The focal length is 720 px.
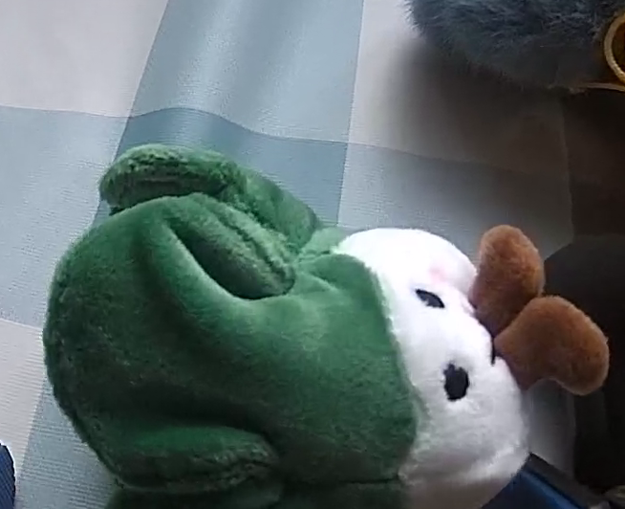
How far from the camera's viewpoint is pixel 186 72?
0.631ft

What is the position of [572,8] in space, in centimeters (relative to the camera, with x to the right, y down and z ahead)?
(5.9, -5.5, 14.7)

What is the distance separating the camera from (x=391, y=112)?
0.635ft

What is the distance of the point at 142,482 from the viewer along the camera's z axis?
0.104 meters

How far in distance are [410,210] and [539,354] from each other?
0.256ft

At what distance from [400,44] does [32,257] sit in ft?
0.398

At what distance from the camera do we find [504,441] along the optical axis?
0.105 m

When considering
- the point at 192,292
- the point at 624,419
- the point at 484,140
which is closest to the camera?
the point at 192,292

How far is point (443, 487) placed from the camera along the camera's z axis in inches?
4.07

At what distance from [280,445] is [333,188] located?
0.092 m

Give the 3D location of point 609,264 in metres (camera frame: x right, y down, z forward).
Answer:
(0.061, 0.002, 0.139)

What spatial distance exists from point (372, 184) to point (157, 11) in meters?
0.088

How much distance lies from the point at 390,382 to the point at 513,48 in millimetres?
96

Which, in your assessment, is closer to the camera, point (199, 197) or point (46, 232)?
point (199, 197)

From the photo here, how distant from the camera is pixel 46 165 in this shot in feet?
0.587

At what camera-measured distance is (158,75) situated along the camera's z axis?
0.632 feet

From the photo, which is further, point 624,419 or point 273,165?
point 273,165

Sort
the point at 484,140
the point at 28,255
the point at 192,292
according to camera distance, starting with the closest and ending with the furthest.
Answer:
the point at 192,292, the point at 28,255, the point at 484,140

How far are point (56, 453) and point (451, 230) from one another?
10.8 centimetres

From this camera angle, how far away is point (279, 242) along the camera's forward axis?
0.364ft

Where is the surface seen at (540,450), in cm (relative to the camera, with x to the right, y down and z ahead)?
(5.2, 4.3, 15.0)

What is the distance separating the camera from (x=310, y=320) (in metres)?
0.102

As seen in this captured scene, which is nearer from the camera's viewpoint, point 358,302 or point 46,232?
point 358,302
